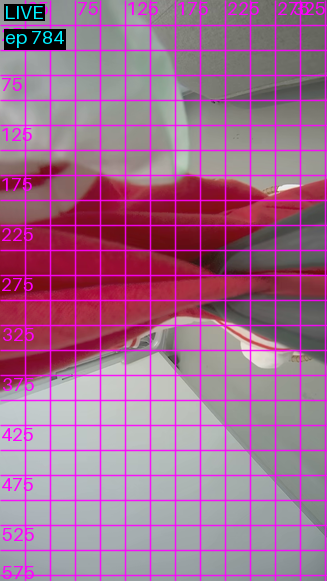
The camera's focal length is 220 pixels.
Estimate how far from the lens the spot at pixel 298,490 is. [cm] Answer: 60.4 cm
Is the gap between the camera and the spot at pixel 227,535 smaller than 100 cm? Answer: yes
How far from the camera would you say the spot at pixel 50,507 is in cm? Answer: 45.9 cm
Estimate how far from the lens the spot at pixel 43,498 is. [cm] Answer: 47.0 cm
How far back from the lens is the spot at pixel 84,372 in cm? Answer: 80.7 cm
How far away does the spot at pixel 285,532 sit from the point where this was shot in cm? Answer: 46.9 cm
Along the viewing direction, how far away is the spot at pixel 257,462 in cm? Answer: 60.5 cm
